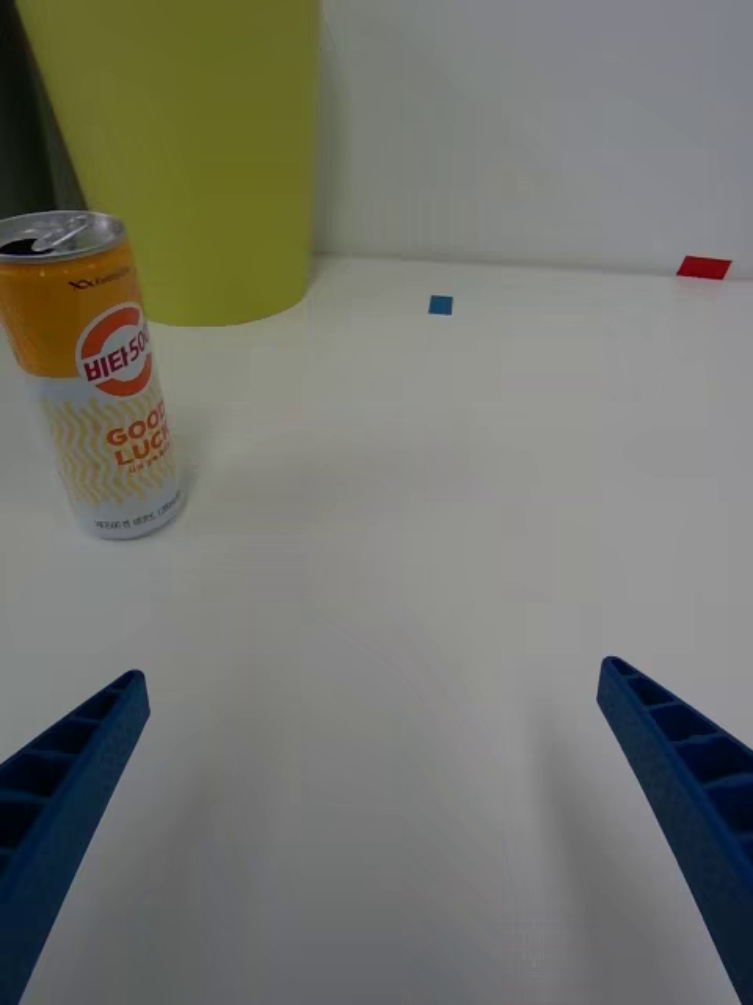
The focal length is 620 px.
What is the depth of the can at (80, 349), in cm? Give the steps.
True size ≈ 13.6 cm
Edges: (50, 214), (122, 539)
Size in pixels = sqrt((122 - 50)^2 + (539 - 214)^2) = 333 px
Depth = focal length * true size / size in pixels = 620 * 13.6 / 333 = 25.3 cm
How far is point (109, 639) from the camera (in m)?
0.244
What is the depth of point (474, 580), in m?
0.275
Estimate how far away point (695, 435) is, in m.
0.370
